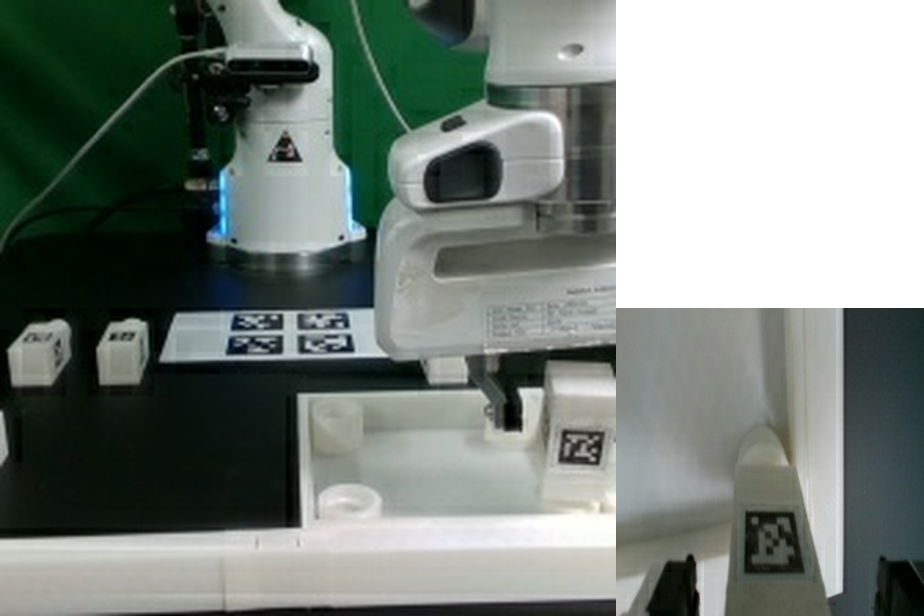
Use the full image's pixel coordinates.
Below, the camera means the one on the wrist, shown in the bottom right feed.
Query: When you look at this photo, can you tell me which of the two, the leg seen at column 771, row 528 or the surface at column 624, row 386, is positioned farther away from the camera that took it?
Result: the surface at column 624, row 386
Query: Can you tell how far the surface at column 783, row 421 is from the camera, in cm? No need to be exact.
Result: 14 centimetres
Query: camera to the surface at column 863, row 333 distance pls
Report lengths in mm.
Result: 143 millimetres
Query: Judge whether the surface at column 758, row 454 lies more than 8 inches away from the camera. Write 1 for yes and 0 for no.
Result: 0
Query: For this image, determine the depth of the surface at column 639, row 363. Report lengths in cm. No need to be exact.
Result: 13 centimetres
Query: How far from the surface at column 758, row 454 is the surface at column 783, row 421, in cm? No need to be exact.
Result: 3 centimetres
